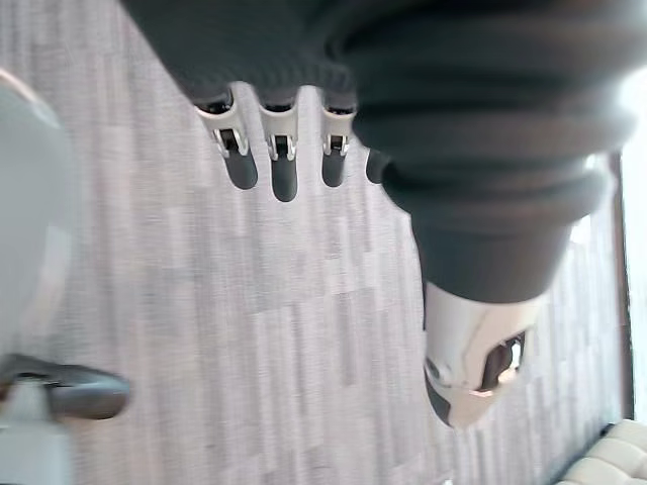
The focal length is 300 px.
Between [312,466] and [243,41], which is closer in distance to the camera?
[243,41]

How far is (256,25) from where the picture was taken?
5.4 cm

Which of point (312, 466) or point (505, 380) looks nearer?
point (505, 380)

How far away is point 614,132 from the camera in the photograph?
4.7 cm

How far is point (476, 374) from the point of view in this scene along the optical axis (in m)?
0.121

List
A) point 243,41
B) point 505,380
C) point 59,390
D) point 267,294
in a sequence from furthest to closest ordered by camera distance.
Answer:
point 267,294 → point 59,390 → point 505,380 → point 243,41

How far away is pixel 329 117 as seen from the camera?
13.8cm

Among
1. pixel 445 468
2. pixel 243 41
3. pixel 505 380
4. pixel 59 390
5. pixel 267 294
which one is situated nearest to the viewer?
pixel 243 41

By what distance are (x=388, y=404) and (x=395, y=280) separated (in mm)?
332

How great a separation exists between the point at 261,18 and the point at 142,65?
627 mm

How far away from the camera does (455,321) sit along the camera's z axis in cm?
10.7

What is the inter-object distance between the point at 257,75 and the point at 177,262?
554 mm

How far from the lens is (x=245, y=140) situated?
0.144 metres

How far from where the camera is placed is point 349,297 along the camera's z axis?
0.753 metres

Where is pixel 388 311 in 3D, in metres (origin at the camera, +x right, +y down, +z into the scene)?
(0.152, 0.166, 0.819)

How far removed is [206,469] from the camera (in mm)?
575

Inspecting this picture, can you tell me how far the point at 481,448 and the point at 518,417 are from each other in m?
0.235

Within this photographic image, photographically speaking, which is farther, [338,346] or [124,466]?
[338,346]

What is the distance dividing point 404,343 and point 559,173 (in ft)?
2.812

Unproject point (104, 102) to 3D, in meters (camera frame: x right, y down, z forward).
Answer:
(-0.368, -0.238, 0.498)

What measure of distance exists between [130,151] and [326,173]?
492mm

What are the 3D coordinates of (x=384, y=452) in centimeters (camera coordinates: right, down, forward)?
(13.9, 53.6, 81.0)

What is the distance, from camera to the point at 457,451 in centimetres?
96.0
